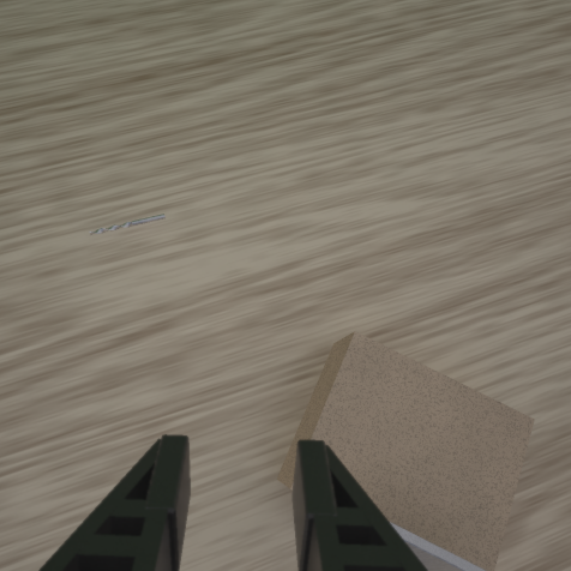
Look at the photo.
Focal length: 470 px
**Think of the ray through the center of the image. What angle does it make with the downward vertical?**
19 degrees

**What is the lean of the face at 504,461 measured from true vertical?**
90 degrees

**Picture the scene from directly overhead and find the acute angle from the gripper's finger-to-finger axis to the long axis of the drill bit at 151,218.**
19 degrees

